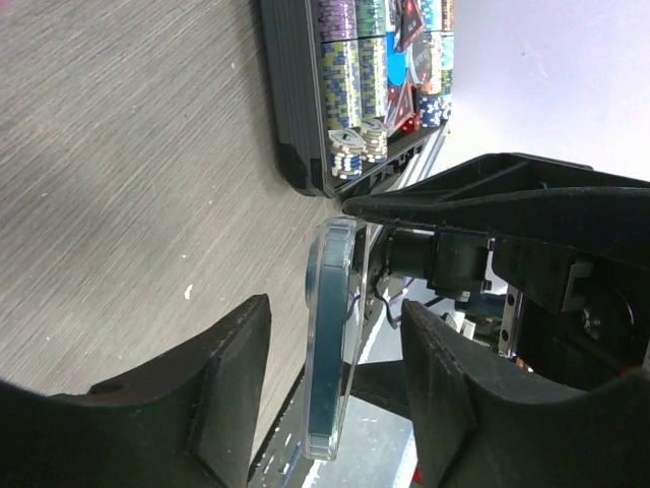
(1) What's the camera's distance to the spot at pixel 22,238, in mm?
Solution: 227 millimetres
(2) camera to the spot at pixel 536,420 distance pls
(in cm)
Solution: 4.6 centimetres
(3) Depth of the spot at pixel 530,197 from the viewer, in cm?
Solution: 14.5 centimetres
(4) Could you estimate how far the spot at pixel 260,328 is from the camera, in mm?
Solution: 125 millimetres
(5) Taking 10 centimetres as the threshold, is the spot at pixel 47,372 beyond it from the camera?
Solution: yes
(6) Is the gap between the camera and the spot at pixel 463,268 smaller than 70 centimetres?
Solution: yes
